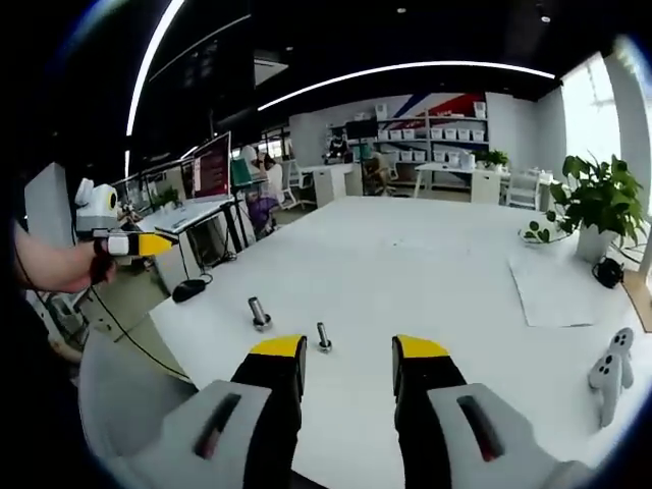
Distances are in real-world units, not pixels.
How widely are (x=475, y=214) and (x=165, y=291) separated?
2.958 metres

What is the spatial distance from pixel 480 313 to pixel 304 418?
0.340 m

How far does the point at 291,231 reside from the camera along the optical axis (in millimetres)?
829

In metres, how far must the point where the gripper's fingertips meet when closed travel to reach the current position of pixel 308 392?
0.194

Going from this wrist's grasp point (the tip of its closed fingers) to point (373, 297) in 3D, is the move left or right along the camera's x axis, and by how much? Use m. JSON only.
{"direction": "right", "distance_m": 0.052}

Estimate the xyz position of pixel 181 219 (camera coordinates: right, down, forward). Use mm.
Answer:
(-558, -83, 597)

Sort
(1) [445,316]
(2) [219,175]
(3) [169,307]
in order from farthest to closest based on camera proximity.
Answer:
(2) [219,175], (3) [169,307], (1) [445,316]

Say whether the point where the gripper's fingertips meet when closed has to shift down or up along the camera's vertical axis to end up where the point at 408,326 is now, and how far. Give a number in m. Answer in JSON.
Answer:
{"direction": "down", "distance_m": 0.086}

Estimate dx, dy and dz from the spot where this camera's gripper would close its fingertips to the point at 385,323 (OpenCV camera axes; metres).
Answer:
(0.065, 0.084, 0.222)

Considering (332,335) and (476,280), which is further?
(476,280)

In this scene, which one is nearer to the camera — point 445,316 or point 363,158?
point 445,316

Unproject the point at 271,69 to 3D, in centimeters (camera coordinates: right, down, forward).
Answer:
(-110.2, -272.5, 242.5)

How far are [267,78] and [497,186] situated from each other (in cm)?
407.7

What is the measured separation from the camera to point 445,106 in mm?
4153

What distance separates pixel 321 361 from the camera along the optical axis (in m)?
0.291

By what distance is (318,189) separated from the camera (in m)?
3.767

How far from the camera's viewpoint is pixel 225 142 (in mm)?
633

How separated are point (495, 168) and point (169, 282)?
442.2cm

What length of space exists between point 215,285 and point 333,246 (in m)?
0.374

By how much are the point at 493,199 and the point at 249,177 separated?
2.931 metres

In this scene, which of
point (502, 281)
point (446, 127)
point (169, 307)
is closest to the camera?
point (502, 281)

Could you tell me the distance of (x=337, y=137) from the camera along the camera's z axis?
5108 mm

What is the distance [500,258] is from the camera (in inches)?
18.55

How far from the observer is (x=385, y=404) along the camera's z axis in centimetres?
21.1

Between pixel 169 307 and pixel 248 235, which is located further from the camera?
pixel 248 235

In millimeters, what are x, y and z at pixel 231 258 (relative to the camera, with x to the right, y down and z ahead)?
(-361, 50, 642)

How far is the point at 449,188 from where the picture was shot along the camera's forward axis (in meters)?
4.519
